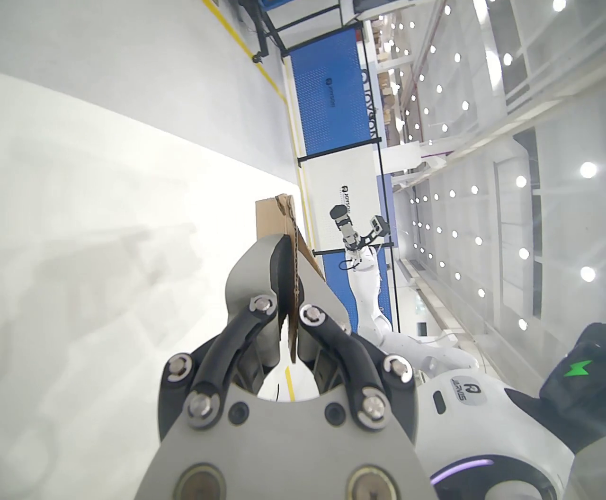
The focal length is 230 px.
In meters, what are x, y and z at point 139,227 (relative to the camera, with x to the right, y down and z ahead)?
(-0.182, -0.033, 0.269)

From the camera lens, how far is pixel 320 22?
2.75m

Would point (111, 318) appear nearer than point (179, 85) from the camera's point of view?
Yes

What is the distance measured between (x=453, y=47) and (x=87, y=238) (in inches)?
260.07

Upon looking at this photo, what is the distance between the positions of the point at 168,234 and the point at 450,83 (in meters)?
6.48

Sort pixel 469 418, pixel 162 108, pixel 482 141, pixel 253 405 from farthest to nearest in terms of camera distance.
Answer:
pixel 482 141, pixel 162 108, pixel 469 418, pixel 253 405

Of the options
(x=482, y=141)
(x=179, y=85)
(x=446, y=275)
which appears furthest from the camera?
(x=446, y=275)

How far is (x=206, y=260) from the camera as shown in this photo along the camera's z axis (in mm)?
383

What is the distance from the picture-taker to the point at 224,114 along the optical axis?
1.64 m

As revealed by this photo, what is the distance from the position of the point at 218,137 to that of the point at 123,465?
1709mm

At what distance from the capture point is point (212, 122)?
148.7 centimetres

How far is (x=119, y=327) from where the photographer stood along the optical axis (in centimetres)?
23.3

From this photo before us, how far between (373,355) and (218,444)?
0.05 metres

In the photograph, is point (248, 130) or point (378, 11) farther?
point (378, 11)

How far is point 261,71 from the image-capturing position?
94.41 inches

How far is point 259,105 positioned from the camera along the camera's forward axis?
2.26 meters

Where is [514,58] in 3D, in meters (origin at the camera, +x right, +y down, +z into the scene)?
(3.365, -2.923, 2.936)

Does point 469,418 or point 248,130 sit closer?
point 469,418

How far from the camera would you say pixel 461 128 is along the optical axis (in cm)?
434.1

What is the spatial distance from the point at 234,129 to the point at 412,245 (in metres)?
6.71

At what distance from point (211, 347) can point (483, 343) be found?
6369mm

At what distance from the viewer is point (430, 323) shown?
215.91 inches

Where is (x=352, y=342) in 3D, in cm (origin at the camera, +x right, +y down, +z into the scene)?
(2.2, 3.1, 7.8)
